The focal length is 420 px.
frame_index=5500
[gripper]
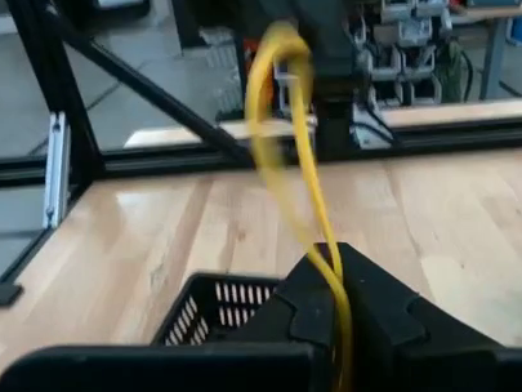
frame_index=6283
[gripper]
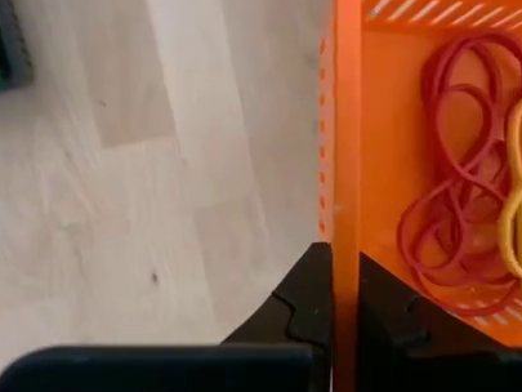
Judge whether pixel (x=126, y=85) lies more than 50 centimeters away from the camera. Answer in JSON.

{"result": false}

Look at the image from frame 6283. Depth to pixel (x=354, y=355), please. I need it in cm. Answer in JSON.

{"result_cm": 8}

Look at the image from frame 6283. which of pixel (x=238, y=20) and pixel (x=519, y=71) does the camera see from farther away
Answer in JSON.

{"result": "pixel (x=238, y=20)"}

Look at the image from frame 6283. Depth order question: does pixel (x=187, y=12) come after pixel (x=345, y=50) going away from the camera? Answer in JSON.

{"result": true}

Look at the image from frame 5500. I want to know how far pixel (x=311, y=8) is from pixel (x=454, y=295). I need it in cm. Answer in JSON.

{"result_cm": 32}

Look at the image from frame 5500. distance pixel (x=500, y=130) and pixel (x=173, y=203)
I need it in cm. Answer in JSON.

{"result_cm": 47}

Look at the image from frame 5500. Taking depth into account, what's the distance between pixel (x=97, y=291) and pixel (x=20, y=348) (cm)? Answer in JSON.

{"result_cm": 8}

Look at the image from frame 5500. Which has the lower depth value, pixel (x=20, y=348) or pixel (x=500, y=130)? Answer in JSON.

{"result": "pixel (x=20, y=348)"}

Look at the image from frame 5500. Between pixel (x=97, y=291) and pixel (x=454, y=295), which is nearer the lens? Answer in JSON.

{"result": "pixel (x=454, y=295)"}

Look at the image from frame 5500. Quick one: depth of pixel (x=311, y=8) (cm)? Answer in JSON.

{"result_cm": 11}

